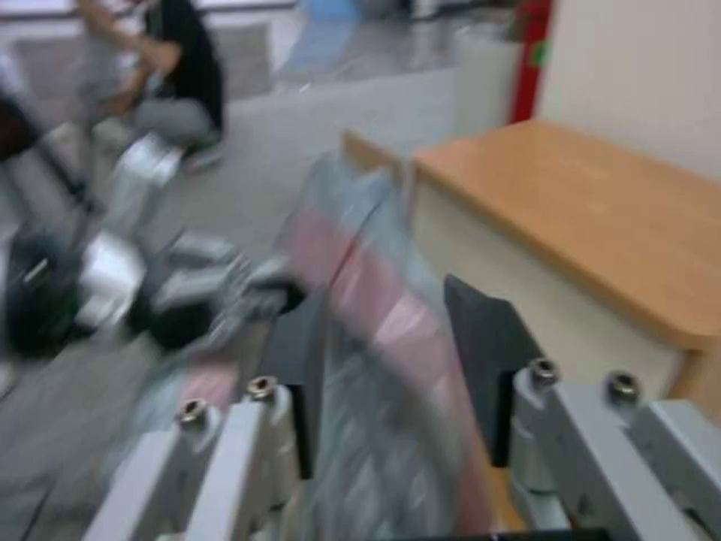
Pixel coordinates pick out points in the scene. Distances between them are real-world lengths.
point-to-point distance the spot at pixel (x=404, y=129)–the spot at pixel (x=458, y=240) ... 64.6 inches
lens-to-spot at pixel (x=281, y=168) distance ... 68.0 inches
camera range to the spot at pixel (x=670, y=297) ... 13.4 inches
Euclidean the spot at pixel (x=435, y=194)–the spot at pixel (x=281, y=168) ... 51.3 inches
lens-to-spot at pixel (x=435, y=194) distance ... 21.8 inches
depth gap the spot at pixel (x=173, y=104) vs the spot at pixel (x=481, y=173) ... 47.8 inches
